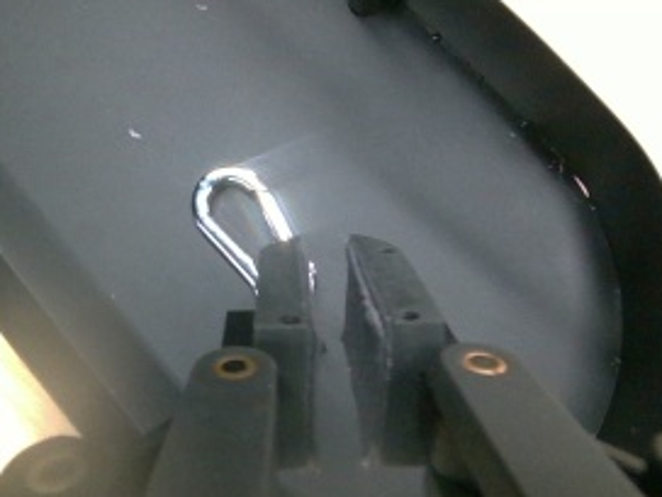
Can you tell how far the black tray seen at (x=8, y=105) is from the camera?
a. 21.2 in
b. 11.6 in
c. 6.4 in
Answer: c. 6.4 in
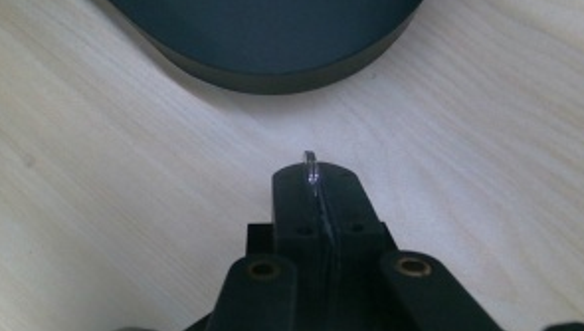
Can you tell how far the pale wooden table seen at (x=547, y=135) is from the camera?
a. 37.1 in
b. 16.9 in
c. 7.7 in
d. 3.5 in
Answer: c. 7.7 in
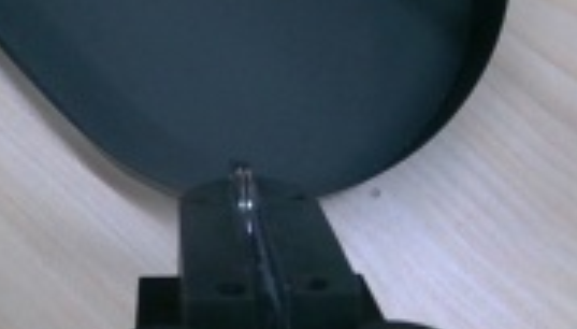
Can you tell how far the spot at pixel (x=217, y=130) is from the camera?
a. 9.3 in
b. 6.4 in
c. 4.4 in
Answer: a. 9.3 in
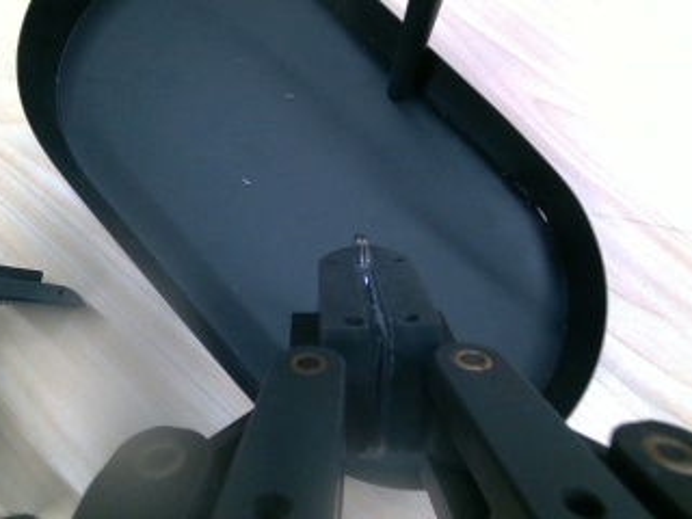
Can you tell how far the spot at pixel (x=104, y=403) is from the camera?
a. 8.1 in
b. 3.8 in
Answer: a. 8.1 in
